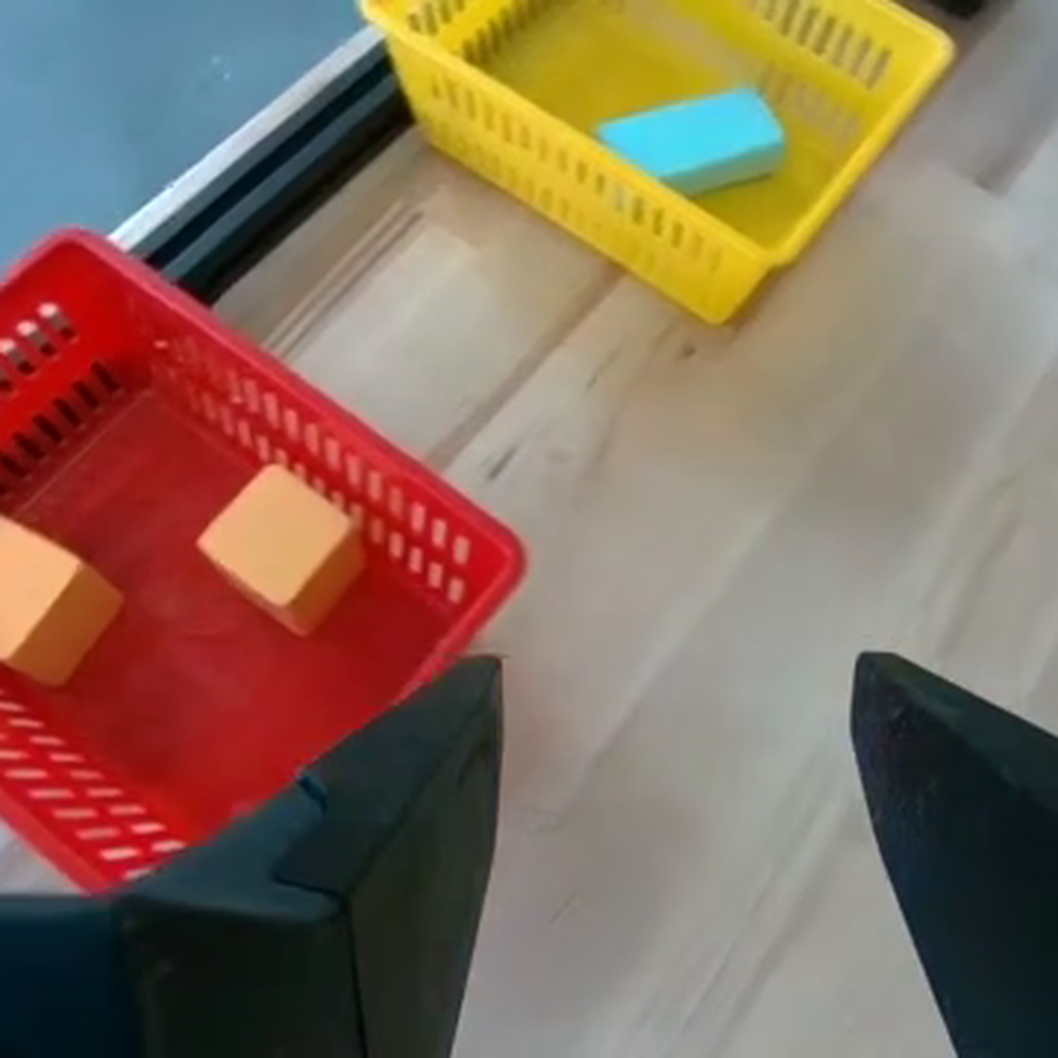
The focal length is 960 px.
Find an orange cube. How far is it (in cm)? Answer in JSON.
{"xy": [280, 542], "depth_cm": 24.2}
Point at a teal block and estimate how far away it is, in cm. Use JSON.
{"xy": [703, 145], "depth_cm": 31.9}
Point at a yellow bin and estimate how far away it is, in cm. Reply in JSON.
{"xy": [709, 45], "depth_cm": 34.7}
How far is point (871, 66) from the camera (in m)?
0.312
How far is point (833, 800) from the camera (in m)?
0.262
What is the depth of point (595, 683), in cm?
26.9
